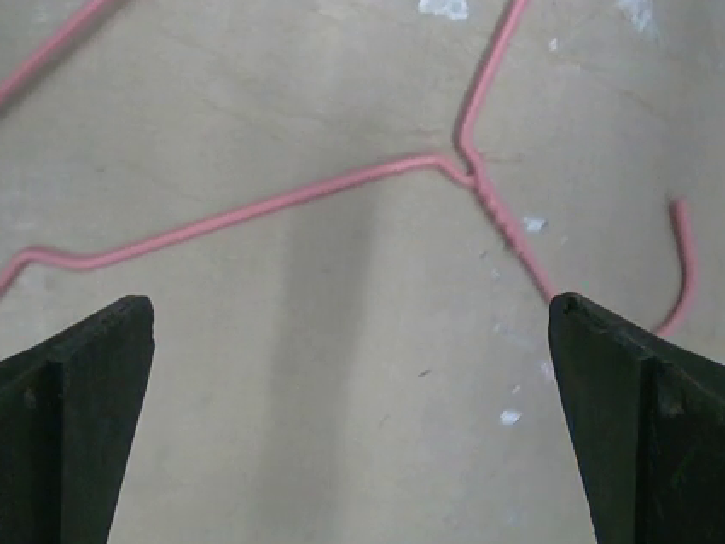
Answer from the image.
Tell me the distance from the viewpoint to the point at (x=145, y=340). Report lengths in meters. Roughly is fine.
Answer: 0.15 m
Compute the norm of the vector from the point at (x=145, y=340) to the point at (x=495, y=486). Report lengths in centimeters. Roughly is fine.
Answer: 16 cm
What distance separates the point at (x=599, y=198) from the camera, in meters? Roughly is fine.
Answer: 0.24 m
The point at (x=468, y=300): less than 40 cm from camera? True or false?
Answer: true
